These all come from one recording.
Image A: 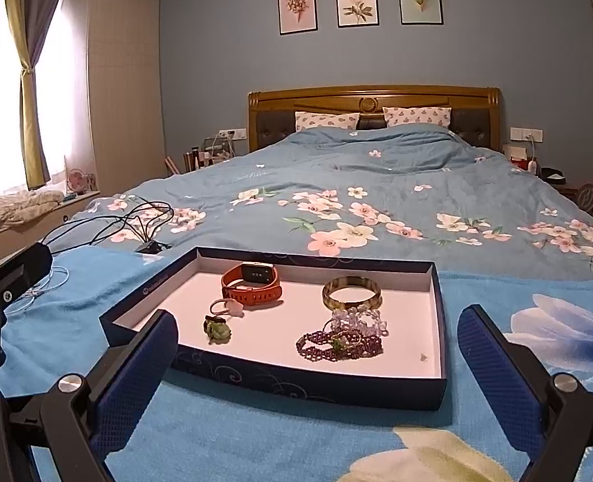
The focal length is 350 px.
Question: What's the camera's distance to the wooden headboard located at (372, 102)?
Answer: 211.9 centimetres

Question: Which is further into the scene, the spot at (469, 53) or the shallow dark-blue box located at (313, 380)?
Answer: the spot at (469, 53)

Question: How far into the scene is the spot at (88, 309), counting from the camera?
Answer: 34.8 centimetres

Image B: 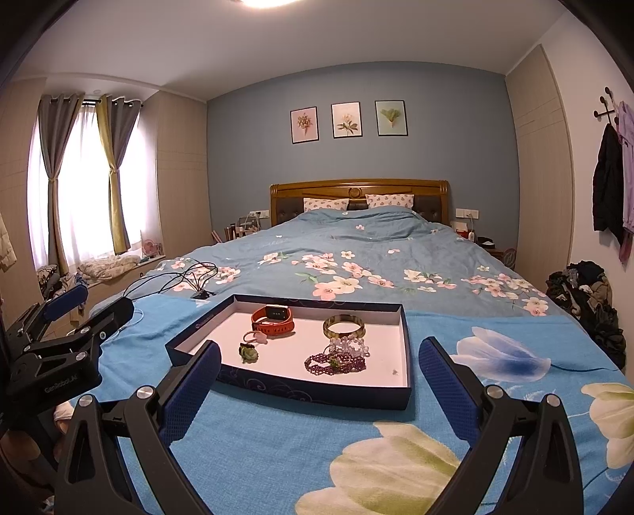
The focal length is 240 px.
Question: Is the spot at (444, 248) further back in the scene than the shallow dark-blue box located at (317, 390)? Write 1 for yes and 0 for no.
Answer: 1

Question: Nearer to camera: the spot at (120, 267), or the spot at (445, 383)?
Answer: the spot at (445, 383)

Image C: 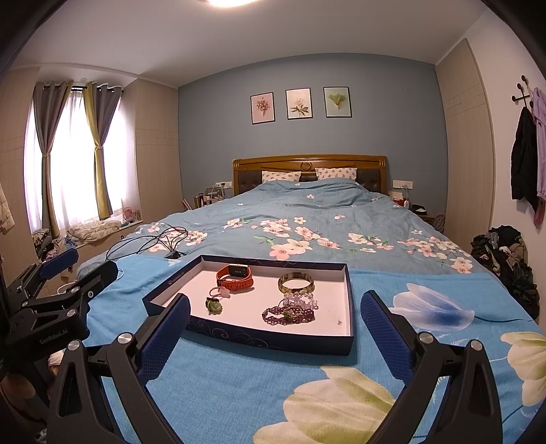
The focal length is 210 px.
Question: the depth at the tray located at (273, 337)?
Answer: 21.2 centimetres

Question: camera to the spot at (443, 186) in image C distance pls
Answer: 183.8 centimetres

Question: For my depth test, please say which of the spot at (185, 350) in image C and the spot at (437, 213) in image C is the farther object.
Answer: the spot at (437, 213) in image C

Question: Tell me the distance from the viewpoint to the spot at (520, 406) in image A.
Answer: 6.5 centimetres

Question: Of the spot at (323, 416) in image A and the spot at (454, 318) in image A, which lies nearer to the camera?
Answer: the spot at (323, 416) in image A

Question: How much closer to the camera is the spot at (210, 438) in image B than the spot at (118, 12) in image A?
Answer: 186.9 centimetres

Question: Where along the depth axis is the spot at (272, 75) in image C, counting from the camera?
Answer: 202.7 centimetres

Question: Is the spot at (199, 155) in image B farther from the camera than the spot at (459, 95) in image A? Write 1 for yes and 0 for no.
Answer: 1

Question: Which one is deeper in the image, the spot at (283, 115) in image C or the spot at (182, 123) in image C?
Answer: the spot at (182, 123) in image C

